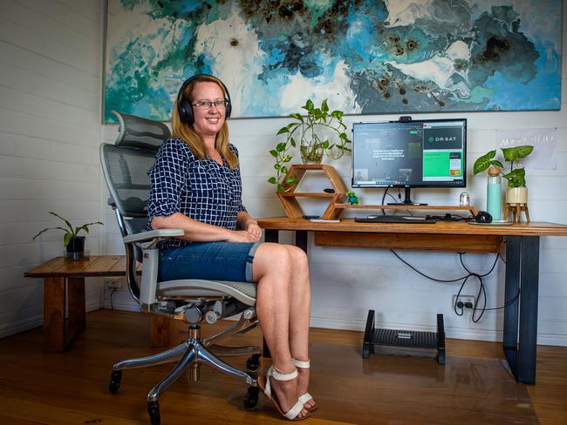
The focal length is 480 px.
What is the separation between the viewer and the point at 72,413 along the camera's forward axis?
1770 mm

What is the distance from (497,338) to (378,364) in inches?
34.4

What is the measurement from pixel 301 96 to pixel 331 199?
0.68m

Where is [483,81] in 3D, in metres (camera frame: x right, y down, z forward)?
(1.13, -0.74, 2.71)

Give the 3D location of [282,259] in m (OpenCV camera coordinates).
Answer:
(0.00, 0.16, 1.66)

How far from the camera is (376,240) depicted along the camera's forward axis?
277cm

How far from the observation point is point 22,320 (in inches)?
111

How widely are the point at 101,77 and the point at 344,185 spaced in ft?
6.17

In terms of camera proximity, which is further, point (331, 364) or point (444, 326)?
point (444, 326)

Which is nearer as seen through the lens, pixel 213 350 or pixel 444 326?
pixel 213 350

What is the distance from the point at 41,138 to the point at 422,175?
2249mm

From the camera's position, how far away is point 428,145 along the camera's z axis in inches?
102

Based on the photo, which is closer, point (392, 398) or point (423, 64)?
point (392, 398)

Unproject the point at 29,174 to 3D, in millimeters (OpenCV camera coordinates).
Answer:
(-1491, -222, 2822)

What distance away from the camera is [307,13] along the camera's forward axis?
2959mm

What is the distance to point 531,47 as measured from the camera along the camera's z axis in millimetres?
2639

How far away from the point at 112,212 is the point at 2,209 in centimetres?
83

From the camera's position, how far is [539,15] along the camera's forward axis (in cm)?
263

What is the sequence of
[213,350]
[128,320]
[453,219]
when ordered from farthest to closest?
[128,320]
[453,219]
[213,350]

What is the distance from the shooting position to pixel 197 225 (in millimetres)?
1755

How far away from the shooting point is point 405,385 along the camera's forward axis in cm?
209

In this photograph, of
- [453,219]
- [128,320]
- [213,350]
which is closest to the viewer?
[213,350]

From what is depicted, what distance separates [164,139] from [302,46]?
124cm
